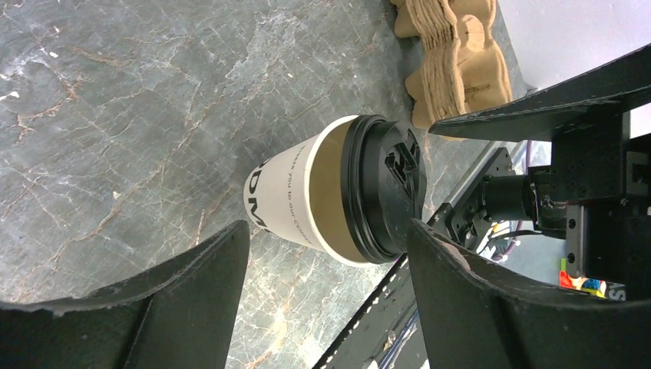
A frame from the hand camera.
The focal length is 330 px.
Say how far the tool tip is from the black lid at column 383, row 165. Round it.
The gap is 5 centimetres.
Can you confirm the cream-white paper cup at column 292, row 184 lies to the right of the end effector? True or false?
False.
